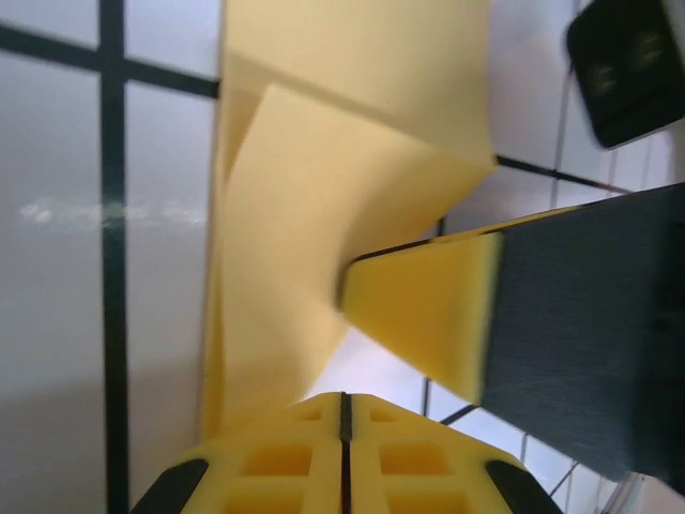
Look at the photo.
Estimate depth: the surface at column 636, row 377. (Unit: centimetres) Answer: 8.4 centimetres or so.
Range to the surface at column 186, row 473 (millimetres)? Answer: 61 millimetres or so.
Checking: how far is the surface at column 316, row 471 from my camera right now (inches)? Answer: Roughly 2.4 inches from the viewpoint.
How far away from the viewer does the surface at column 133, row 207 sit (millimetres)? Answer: 73 millimetres.
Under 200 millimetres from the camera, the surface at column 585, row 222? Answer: Yes.
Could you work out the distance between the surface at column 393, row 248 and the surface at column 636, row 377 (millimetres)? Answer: About 59 millimetres, straight-line.
